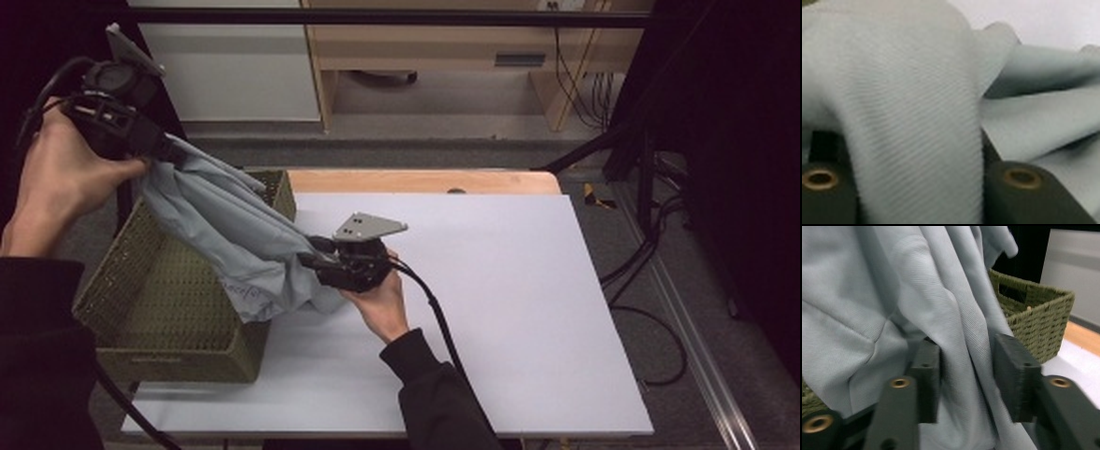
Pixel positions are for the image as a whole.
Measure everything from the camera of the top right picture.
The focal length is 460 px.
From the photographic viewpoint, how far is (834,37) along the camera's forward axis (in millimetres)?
82

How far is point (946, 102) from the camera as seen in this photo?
0.263 ft

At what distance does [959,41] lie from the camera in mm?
87

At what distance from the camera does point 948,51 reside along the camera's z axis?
0.084 metres

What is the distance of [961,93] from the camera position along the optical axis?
0.082 metres

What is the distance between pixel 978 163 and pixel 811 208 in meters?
0.029

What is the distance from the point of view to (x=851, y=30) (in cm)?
8.3

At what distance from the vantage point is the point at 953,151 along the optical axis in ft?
0.256

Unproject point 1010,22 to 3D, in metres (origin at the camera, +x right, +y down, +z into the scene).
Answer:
(0.055, -0.088, 0.464)

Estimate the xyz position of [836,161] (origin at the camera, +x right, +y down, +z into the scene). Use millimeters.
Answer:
(-22, 10, 85)

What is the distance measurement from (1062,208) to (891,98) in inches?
1.21

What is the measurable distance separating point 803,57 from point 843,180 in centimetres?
2.5

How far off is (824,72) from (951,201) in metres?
0.031

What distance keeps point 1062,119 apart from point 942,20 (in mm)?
88

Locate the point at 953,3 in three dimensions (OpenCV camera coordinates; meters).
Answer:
(0.001, -0.107, 0.458)

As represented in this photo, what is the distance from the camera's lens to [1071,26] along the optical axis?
0.473 meters

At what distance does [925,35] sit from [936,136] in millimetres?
19

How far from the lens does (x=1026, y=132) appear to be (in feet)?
0.487
